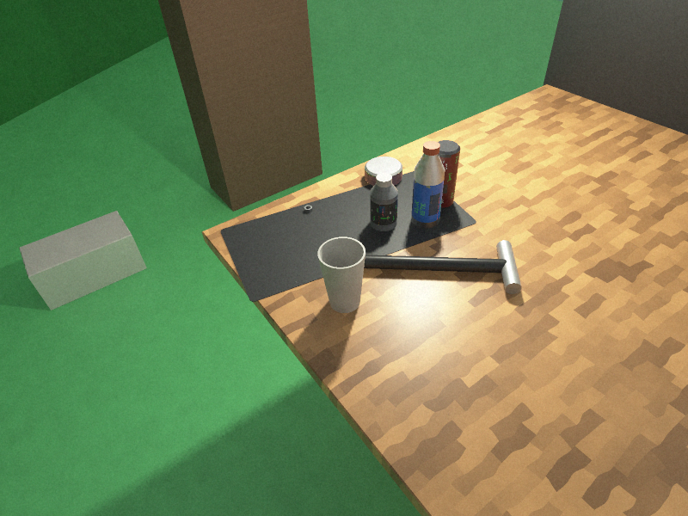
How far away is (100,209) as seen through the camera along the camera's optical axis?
2.539 metres

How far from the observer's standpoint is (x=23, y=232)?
242.0cm

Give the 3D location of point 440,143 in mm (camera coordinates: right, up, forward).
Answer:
(189, 225, 935)

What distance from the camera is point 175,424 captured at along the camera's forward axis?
1595 millimetres

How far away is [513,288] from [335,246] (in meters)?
0.309

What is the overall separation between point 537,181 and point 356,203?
0.406m

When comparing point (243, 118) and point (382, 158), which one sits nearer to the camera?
point (382, 158)

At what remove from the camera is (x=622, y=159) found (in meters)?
1.108

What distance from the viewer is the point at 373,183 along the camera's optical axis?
1062mm

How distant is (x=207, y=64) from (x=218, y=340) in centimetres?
113.4

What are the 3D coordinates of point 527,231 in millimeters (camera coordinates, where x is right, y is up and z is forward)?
(359, 51, 934)

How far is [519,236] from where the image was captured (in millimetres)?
924

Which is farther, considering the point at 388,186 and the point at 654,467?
the point at 388,186

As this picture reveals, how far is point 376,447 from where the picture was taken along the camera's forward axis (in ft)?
2.060

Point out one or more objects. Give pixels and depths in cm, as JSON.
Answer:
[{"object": "can", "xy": [383, 167], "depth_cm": 106.5}, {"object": "hammer", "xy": [456, 265], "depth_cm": 84.3}, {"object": "bottle", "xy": [383, 203], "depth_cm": 90.8}]

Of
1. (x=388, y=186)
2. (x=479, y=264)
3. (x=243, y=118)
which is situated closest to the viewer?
(x=479, y=264)

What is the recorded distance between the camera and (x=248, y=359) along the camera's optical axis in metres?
1.774

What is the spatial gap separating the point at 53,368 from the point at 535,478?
179.0cm
